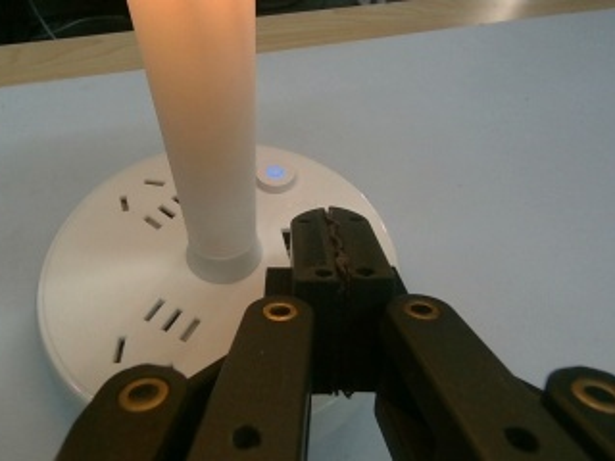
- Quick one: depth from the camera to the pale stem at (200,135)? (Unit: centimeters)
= 8.7
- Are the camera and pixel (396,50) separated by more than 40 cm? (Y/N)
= N
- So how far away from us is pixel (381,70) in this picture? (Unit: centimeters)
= 27.1
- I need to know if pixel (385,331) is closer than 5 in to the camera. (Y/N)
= Y
